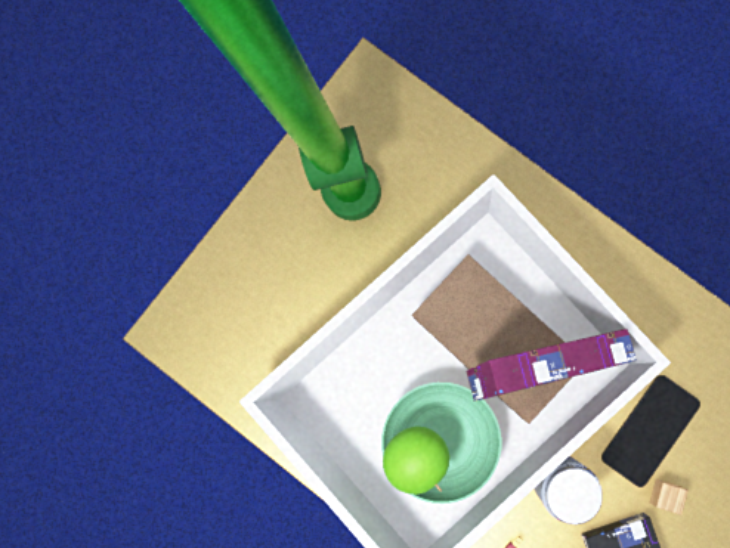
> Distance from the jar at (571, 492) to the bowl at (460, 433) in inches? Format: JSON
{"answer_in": 7.0}
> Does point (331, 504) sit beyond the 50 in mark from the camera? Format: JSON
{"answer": false}
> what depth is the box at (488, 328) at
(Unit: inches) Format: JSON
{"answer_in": 30.5}
